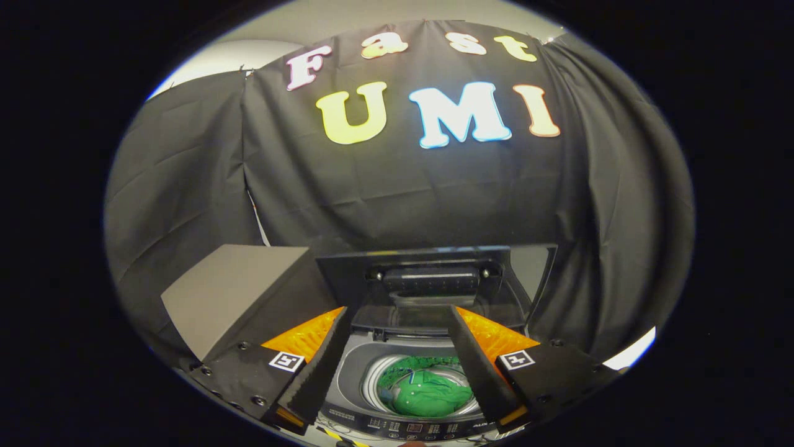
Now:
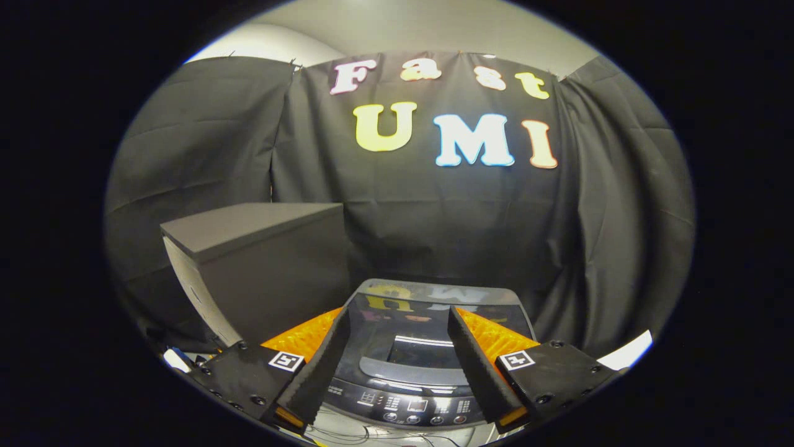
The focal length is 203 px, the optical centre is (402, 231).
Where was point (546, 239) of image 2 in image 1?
[556, 211]
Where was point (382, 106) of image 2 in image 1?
[347, 92]
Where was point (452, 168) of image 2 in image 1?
[440, 149]
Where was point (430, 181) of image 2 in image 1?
[418, 168]
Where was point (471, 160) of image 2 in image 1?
[461, 137]
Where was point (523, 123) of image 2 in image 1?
[515, 88]
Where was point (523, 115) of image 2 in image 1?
[513, 80]
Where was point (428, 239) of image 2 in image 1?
[428, 232]
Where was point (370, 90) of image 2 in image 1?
[330, 78]
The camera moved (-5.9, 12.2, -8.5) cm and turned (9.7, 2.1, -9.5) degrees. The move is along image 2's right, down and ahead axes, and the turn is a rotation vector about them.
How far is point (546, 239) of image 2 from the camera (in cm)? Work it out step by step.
Match in image 1: (556, 211)
Lens distortion: too large to triangulate
Depth ~ 86.8 cm
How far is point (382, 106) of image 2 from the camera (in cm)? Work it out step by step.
Match in image 1: (347, 92)
Lens distortion: too large to triangulate
Depth ~ 86.4 cm
